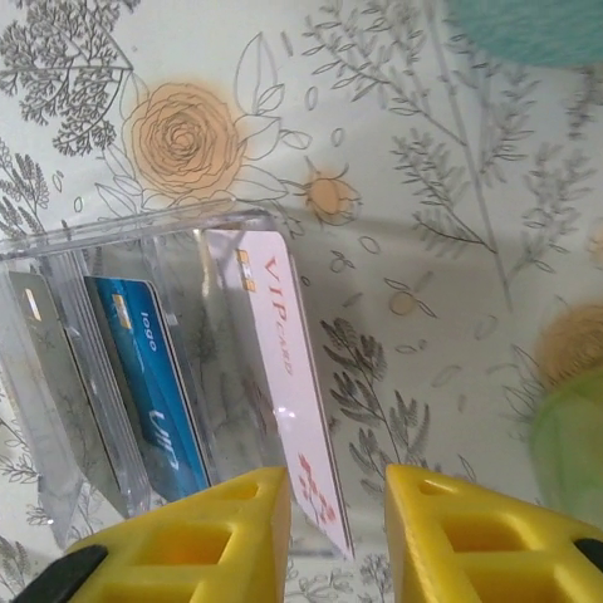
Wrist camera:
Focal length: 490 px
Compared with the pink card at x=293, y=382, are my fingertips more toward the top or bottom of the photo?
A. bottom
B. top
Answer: A. bottom
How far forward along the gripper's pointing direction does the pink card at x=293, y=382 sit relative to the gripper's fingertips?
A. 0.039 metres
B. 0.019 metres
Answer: A. 0.039 metres
